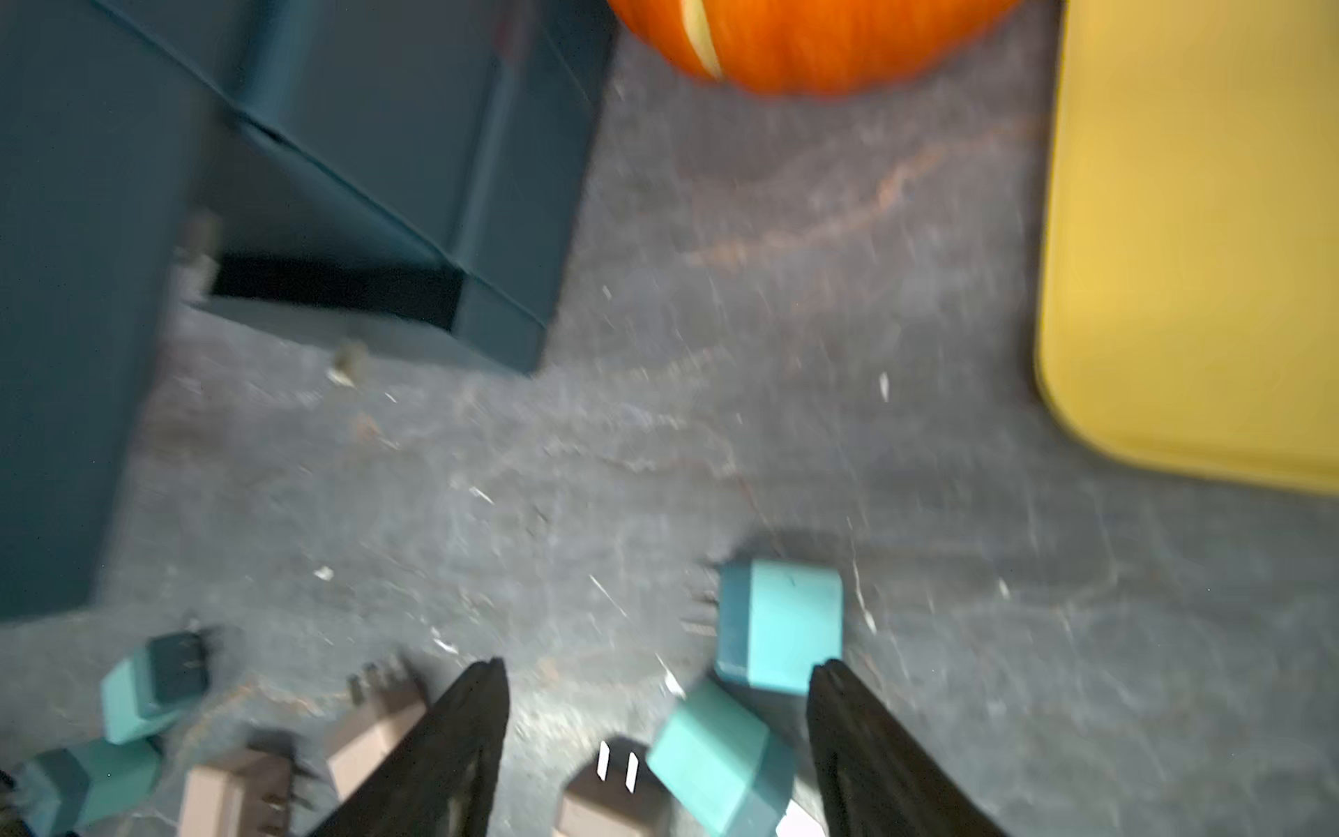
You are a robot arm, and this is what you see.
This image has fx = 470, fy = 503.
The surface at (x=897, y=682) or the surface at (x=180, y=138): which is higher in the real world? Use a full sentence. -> Of the surface at (x=897, y=682) and the surface at (x=180, y=138), the surface at (x=180, y=138) is higher.
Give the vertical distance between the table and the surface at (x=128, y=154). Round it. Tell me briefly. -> The surface at (x=128, y=154) is 0.17 meters above the table.
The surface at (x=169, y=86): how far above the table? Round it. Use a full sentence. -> Measured up from the table, the surface at (x=169, y=86) is at 0.16 meters.
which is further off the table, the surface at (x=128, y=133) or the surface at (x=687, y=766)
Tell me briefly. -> The one that's higher is the surface at (x=128, y=133).
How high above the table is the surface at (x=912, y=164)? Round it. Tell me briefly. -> The surface at (x=912, y=164) is 0.00 meters above the table.
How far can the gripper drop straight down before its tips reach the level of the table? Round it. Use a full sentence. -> To bring its tips level with the table, the hand must descend 0.12 meters.
